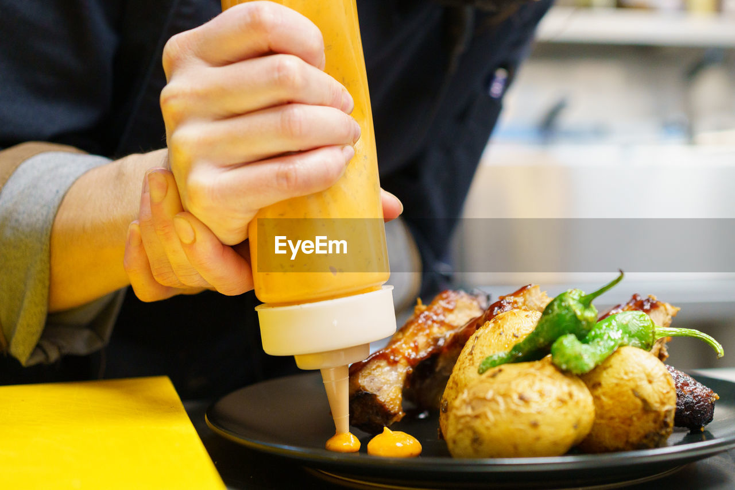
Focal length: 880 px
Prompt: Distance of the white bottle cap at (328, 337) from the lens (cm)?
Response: 39.0 cm

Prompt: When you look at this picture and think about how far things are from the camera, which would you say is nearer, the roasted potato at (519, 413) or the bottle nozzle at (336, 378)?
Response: The roasted potato

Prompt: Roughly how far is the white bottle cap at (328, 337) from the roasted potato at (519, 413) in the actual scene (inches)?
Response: 3.6 in

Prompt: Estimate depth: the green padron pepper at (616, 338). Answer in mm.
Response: 388 mm

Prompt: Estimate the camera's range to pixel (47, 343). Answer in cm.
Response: 57.1 cm

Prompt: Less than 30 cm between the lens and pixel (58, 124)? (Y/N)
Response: N

